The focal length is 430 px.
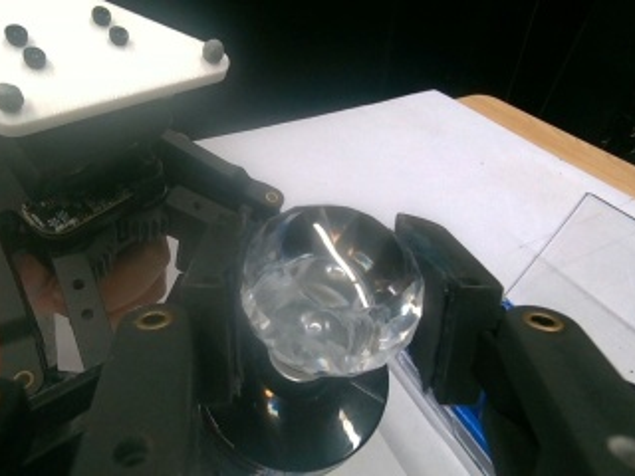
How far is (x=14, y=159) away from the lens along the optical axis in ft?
0.403

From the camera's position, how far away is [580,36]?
1.235 m

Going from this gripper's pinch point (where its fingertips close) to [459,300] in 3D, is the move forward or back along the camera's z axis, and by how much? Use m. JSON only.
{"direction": "back", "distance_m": 0.037}

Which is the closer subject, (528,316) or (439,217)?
(528,316)

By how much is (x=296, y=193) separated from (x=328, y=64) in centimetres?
94.4

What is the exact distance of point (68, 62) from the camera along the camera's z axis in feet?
0.307

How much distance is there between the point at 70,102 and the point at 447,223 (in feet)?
1.090

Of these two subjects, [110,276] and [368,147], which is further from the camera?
[368,147]

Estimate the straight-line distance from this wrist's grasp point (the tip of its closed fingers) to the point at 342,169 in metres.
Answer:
0.330

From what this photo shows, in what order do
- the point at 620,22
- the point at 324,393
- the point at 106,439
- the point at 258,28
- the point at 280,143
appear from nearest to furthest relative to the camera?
the point at 106,439, the point at 324,393, the point at 280,143, the point at 258,28, the point at 620,22

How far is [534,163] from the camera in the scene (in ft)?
1.516

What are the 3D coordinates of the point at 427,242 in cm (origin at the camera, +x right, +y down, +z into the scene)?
(2.2, 0.1, 9.0)

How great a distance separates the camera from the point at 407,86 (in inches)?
56.86

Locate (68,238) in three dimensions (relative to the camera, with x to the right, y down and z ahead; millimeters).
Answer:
(-76, 0, 126)

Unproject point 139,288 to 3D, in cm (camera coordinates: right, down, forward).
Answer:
(-7.0, 2.0, 16.6)

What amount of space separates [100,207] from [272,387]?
0.268ft

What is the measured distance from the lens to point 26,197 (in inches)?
4.96

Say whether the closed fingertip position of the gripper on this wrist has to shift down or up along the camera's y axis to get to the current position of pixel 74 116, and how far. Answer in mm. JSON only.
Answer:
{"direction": "up", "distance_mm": 33}

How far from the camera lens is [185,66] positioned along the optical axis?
0.351 ft

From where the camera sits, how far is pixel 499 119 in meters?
0.572

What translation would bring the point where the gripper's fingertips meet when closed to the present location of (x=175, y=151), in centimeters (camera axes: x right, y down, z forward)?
(-5.4, -3.9, 4.6)

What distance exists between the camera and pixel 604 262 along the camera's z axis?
252 millimetres

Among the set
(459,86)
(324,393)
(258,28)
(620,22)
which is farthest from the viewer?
(459,86)

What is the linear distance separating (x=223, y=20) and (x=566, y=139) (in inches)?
31.36

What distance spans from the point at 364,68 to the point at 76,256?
130.7 centimetres

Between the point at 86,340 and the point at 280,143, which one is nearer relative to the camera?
the point at 86,340

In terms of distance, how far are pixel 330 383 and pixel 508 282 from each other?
27.1cm
